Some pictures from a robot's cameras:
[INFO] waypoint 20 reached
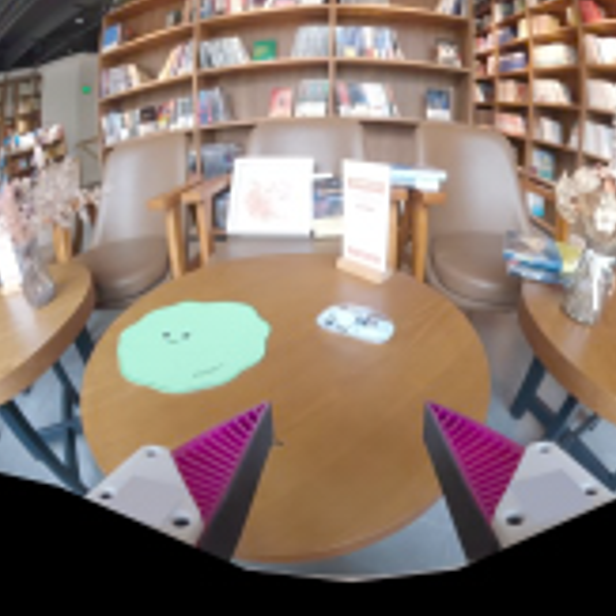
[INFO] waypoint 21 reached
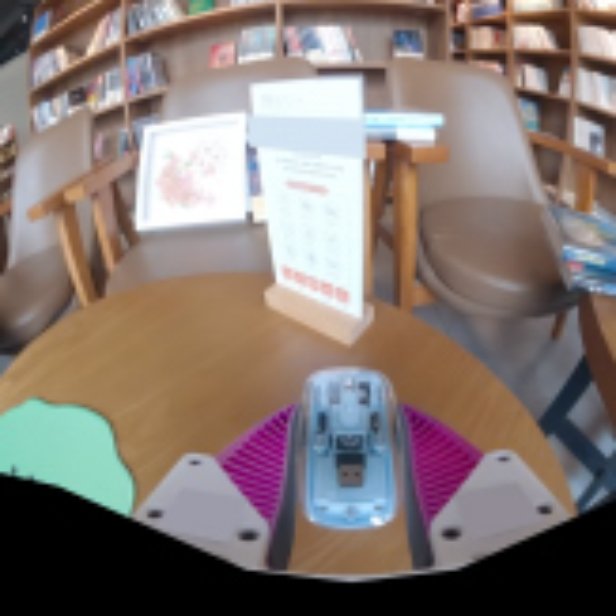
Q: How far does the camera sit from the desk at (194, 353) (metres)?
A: Approximately 0.304 m
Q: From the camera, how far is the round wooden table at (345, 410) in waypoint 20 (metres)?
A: Approximately 0.368 m
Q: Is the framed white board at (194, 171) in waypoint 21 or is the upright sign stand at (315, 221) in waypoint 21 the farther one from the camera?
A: The framed white board
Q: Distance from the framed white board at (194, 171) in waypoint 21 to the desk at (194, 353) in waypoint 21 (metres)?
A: Approximately 0.616 m
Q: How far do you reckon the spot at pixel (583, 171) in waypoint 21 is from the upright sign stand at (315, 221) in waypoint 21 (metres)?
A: Approximately 0.899 m
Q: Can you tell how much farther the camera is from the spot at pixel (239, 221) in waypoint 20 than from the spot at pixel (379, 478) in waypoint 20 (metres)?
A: Approximately 0.837 m
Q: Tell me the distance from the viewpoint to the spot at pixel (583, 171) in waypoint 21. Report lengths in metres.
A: Approximately 0.626 m
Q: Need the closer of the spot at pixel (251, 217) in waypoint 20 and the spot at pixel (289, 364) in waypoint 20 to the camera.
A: The spot at pixel (289, 364) in waypoint 20
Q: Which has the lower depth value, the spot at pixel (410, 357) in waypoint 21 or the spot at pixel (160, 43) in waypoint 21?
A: The spot at pixel (410, 357) in waypoint 21
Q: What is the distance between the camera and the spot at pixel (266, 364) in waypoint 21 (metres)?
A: Approximately 0.287 m
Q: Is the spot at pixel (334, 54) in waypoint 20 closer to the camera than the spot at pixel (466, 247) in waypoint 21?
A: Nope
